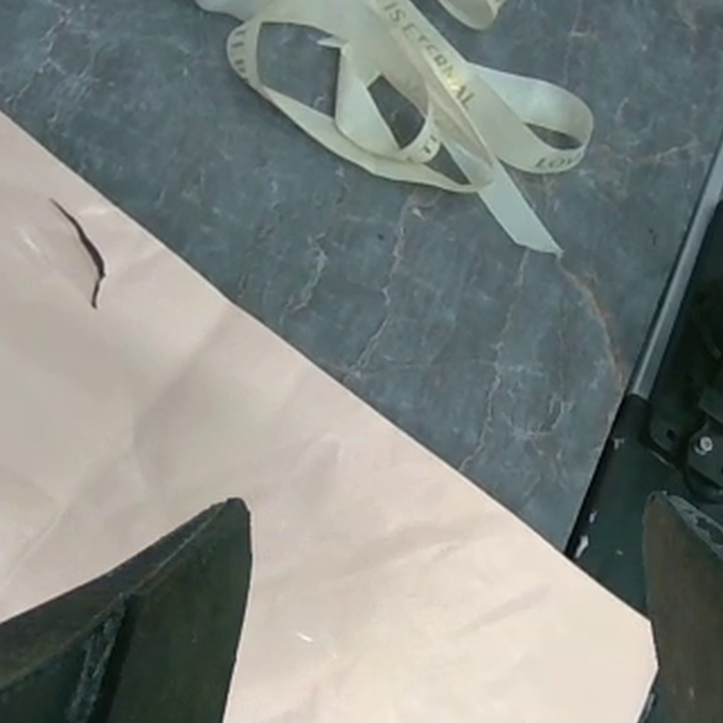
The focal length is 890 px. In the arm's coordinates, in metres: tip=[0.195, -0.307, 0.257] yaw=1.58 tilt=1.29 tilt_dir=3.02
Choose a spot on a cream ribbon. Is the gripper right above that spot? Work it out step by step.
Cream ribbon: pixel (480, 113)
Spot straight below the gripper: (211, 666)
Offset right in the picture ≈ 0.121 m
Offset up in the picture ≈ 0.311 m
Picture right, in the arm's axes = (cos(yaw), sin(yaw)) = (cos(1.58), sin(1.58)) = (-0.009, 1.000)
Picture up, in the arm's axes = (-sin(yaw), cos(yaw)) = (-1.000, -0.009)
Move = offset right × picture right + offset up × picture up = 0.121 × (-0.009, 1.000) + 0.311 × (-1.000, -0.009) = (-0.312, 0.118) m
Goal = tip + move = (0.195, -0.307) + (-0.312, 0.118) = (-0.117, -0.189) m
Distance to move = √((-0.312)² + 0.118²) = 0.334 m
Lined up (within 0.02 m)? 0.334 ≥ 0.02, so no
